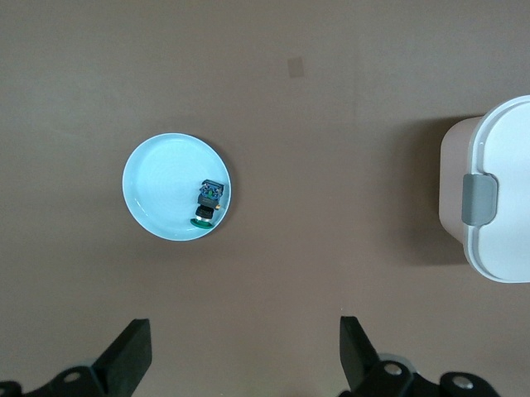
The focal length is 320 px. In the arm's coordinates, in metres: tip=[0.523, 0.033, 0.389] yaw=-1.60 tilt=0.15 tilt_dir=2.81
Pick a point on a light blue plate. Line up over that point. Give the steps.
Light blue plate: at (166, 169)
Going straight down, the gripper lands at: (271, 185)
Offset right in the picture ≈ -0.179 m
Offset up in the picture ≈ 0.029 m
Picture right, in the arm's axes = (cos(yaw), sin(yaw)) = (cos(-1.60), sin(-1.60)) = (-0.029, -1.000)
Picture up, in the arm's axes = (-sin(yaw), cos(yaw)) = (1.000, -0.029)
Move = offset right · picture right + offset up · picture up = -0.179 · (-0.029, -1.000) + 0.029 · (1.000, -0.029) = (0.034, 0.178) m
Goal = tip + move = (0.523, 0.033) + (0.034, 0.178) = (0.557, 0.211) m
Length of the move = √(0.034² + 0.178²) = 0.181 m
Lined up to begin with (within 0.02 m)? 0.181 ≥ 0.02, so no
